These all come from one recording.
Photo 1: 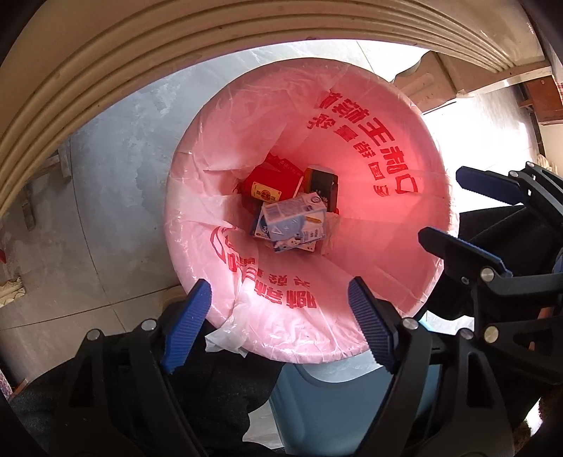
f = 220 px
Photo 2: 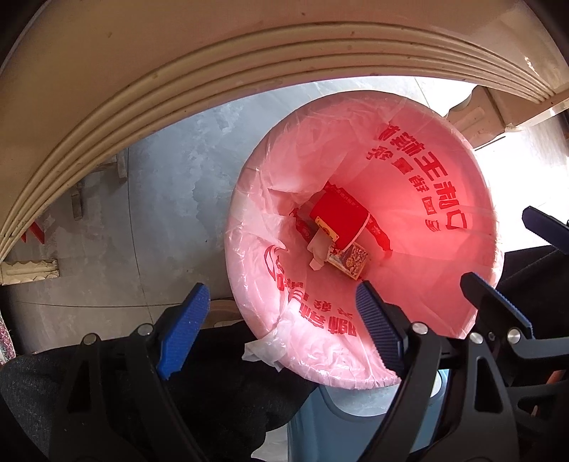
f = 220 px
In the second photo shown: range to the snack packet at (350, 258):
38.5 cm
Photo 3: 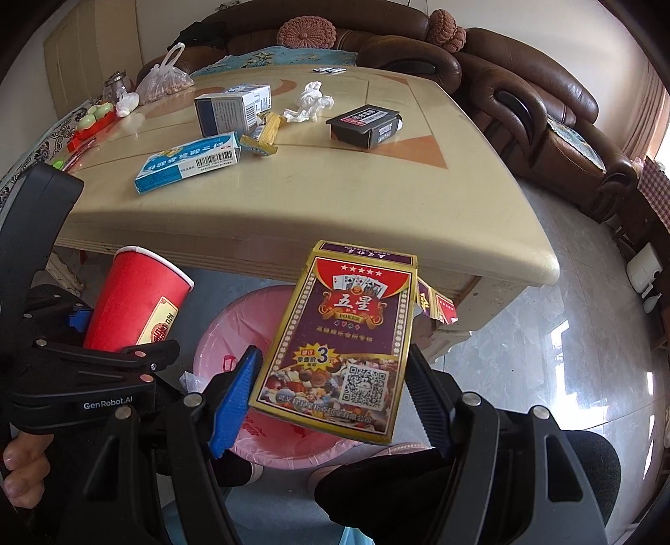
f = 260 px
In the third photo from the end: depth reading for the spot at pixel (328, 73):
14.2 cm
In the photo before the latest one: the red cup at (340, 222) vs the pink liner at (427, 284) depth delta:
12.1 cm
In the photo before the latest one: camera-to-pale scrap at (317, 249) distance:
39.2 cm
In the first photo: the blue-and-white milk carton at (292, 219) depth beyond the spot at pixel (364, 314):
23.1 cm
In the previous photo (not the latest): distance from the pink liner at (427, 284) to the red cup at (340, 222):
17.1 cm
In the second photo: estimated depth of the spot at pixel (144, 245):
44.1 cm
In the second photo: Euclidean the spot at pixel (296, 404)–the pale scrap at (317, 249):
26.5 cm
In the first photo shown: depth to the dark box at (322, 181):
34.3 cm
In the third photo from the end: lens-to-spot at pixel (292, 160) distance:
34.6 cm
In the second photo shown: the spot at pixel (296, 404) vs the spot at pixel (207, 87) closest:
the spot at pixel (207, 87)
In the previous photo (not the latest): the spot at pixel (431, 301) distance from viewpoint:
20.3 cm
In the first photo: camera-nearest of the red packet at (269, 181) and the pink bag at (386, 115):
the pink bag
